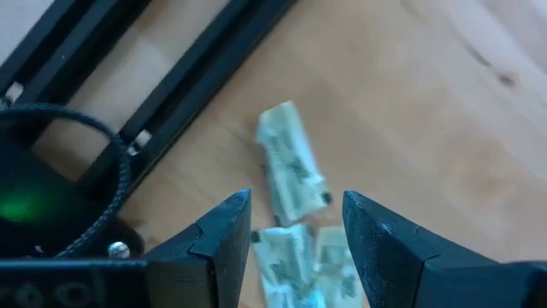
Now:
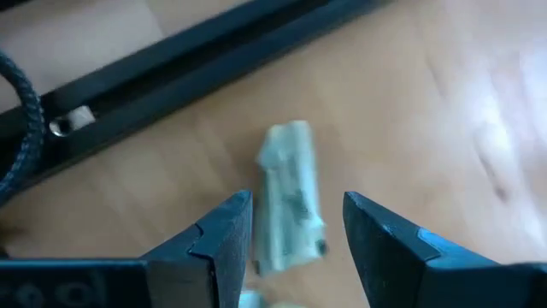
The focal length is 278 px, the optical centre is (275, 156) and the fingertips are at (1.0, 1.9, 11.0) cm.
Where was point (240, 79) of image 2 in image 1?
[237, 72]
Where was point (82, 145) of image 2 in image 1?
[151, 157]
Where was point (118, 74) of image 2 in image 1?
[155, 101]
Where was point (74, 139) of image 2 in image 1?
[146, 154]
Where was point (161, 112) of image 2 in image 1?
[189, 116]
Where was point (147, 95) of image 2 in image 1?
[177, 108]
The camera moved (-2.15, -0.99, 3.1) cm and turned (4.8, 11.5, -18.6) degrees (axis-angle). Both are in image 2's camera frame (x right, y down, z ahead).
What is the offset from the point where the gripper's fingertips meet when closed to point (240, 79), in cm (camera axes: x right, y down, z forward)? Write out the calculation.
Match in image 1: (237, 72)
Lens distortion: small
Corrected for the turn = (237, 72) rotated by (-4.8, -11.5, 18.6) degrees = (207, 77)
Parallax in x = 207 - 240 = -33 px
Pixels from centre = 207 - 275 = -68 px
Depth = (focal length * move right - pixels from centre * move ahead) / parallax = (278 * (-2.15) - (-68) * 3.1) / (-33) = (-597.7 - (-210.8)) / (-33) = -386.9 / (-33) = 11.7 cm
Right of the camera = (x - centre x) * depth / focal length = (240 - 275) * 11.7 / 278 = -1.5 cm
Down from the camera = (y - centre y) * depth / focal length = (79 - 156) * 11.7 / 278 = -3.2 cm
Offset = (right, down, depth) - fingertips = (-1.5, -3.2, 11.7) - (1.0, 1.9, 11.0) = (-2.5, -5.1, 0.7) cm
Would the fingertips close on that exact spot? no
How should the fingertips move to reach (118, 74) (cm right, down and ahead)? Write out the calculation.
Match in image 1: (155, 101)
Lens distortion: small
Corrected for the turn = (155, 101) rotated by (-4.8, -11.5, 18.6) degrees = (109, 72)
Parallax in x = 109 - 118 = -9 px, too small to triangulate
Estimated depth ≈ 9.5 cm
Right of the camera = (x - centre x) * depth / focal length = (118 - 275) * 9.5 / 278 = -5.4 cm
Down from the camera = (y - centre y) * depth / focal length = (74 - 156) * 9.5 / 278 = -2.8 cm
Offset = (right, down, depth) - fingertips = (-5.4, -2.8, 9.5) - (1.0, 1.9, 11.0) = (-6.4, -4.7, -1.5) cm
Would the fingertips close on that exact spot? no
